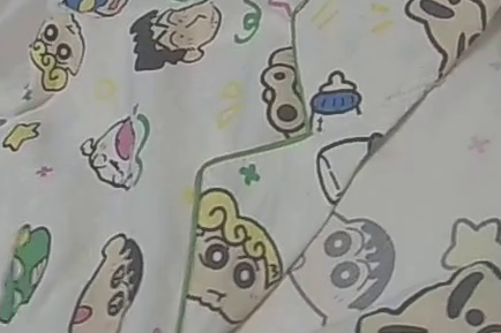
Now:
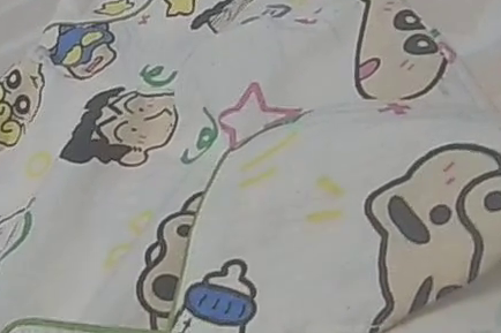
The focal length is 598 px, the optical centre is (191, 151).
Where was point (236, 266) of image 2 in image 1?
[336, 75]
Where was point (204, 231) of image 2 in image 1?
[307, 64]
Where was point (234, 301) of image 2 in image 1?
[344, 95]
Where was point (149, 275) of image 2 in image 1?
[272, 109]
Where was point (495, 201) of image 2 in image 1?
out of view
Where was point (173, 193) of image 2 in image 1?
[250, 61]
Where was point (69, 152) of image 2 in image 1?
[143, 65]
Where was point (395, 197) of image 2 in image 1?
[422, 0]
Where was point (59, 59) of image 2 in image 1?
[78, 7]
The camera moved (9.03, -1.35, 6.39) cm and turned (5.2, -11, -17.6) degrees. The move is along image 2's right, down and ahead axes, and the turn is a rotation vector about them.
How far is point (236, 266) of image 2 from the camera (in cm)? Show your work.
Match in image 1: (336, 75)
Lens distortion: small
Without the rotation = (336, 75) rotated by (-5.2, 11, 17.6) degrees = (472, 194)
Disparity in x = 472 - 236 = 236 px
Pixels from centre = 472 - 191 = 281 px
Depth = (focal length * move right - pixels from centre * move ahead) / disparity = (598 * 9.03 - 281 * 6.39) / 236 = (5399.94 - 1795.59) / 236 = 3604.35 / 236 = 15.3 cm
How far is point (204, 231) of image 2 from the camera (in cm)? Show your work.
Match in image 1: (307, 64)
Lens distortion: small
Without the rotation = (307, 64) rotated by (-5.2, 11, 17.6) degrees = (444, 174)
Disparity in x = 444 - 204 = 240 px
Pixels from centre = 444 - 191 = 253 px
Depth = (focal length * move right - pixels from centre * move ahead) / disparity = (598 * 9.03 - 253 * 6.39) / 240 = (5399.94 - 1616.67) / 240 = 3783.27 / 240 = 15.8 cm
